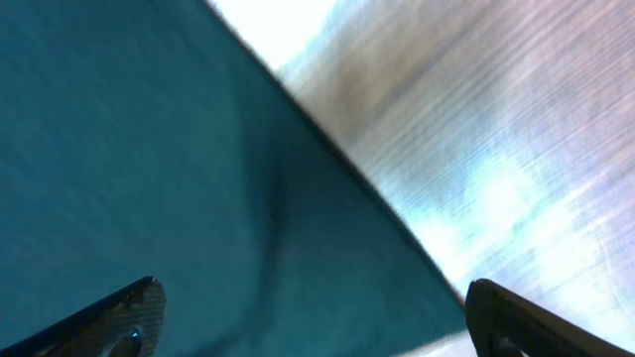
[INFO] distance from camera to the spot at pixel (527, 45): 5.1 in
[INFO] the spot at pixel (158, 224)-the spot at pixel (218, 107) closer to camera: The spot at pixel (218, 107)
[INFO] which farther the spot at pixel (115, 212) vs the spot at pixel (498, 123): The spot at pixel (115, 212)
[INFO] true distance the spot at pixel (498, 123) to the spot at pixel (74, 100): 8.1 in
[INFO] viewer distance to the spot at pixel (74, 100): 6.4 in
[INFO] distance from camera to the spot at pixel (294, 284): 7.7 in
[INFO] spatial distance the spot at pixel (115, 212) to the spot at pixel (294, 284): 4.5 in
